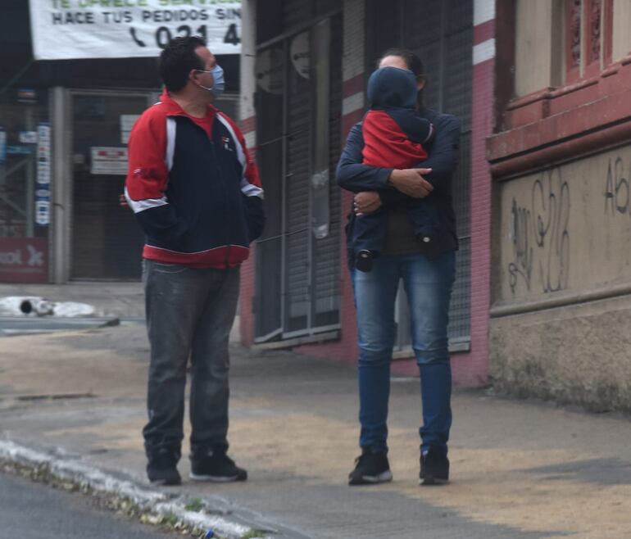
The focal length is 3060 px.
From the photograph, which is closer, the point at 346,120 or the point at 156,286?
the point at 156,286

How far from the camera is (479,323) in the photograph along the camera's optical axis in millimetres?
20469

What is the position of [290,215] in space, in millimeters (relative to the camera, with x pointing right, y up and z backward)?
(-222, 477, -27187)

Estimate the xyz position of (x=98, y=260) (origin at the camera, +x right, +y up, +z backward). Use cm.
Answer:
(-323, 14, -4559)

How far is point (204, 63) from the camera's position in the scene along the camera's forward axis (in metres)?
12.9

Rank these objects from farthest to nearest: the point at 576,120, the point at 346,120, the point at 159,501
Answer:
the point at 346,120
the point at 576,120
the point at 159,501

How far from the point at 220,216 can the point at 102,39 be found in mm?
29992

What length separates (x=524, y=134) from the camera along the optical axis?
19.3 metres

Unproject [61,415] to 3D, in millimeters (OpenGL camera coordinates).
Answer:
(-1506, -866, -18125)

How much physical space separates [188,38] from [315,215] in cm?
1317

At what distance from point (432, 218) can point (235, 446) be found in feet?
10.7

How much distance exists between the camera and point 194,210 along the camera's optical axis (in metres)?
12.7

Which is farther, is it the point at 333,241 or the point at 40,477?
the point at 333,241

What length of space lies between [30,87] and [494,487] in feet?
109

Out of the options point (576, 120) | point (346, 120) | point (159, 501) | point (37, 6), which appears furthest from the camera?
point (37, 6)

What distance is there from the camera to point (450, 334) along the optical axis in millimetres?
21531

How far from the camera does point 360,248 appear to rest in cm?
1255

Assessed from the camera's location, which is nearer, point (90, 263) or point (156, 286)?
point (156, 286)

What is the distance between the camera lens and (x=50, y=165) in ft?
147

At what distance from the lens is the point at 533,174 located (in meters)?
19.5

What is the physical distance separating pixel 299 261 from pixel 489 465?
13.1 m

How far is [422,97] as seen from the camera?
1323 centimetres

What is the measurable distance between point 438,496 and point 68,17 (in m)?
30.8
